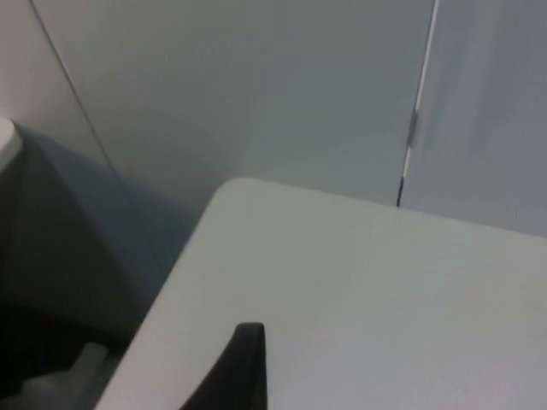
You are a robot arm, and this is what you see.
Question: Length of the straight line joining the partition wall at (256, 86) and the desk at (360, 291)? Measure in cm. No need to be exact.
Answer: approx. 22 cm

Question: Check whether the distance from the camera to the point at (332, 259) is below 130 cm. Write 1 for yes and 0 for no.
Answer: 1

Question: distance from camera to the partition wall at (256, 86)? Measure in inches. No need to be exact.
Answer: approx. 20 in

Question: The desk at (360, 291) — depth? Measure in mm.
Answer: approx. 518 mm

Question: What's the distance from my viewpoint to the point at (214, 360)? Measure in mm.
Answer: approx. 463 mm

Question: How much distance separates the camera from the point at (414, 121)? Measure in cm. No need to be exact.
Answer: approx. 47 cm

